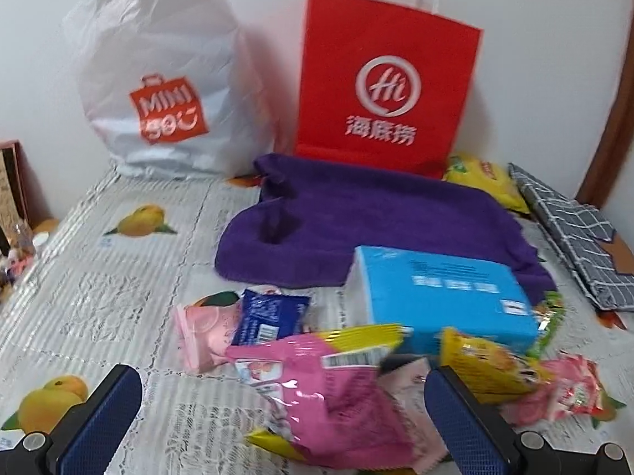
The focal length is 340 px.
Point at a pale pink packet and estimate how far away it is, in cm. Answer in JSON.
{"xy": [203, 335], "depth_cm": 23.5}
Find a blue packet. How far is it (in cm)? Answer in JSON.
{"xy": [268, 315], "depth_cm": 24.1}
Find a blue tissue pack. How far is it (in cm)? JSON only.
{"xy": [444, 299], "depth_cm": 22.9}
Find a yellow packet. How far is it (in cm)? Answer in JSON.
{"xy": [484, 366], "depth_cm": 18.9}
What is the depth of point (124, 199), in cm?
40.3
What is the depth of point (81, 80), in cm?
33.8
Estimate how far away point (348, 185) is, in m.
0.450
